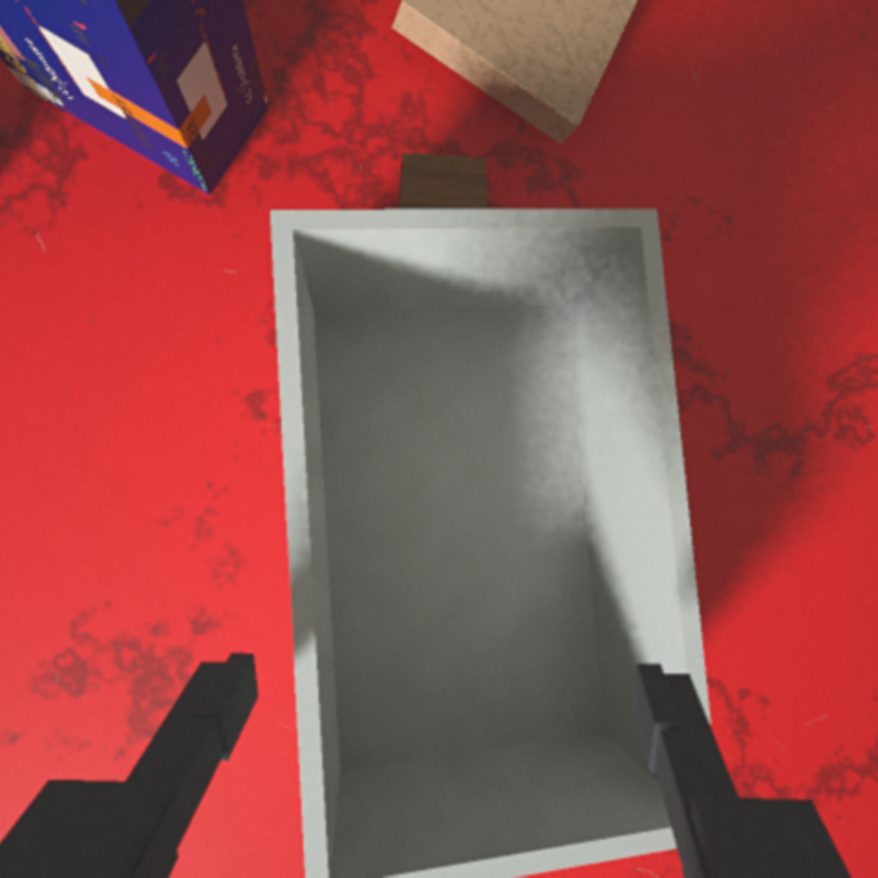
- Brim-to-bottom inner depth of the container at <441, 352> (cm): 7.6 cm
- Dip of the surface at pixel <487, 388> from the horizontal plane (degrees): 0 degrees
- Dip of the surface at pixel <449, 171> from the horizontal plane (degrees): 0 degrees
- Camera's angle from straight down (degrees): 8 degrees
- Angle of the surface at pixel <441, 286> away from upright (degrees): 0 degrees
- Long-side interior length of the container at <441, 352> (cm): 16.2 cm
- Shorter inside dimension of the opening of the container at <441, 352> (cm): 9.6 cm
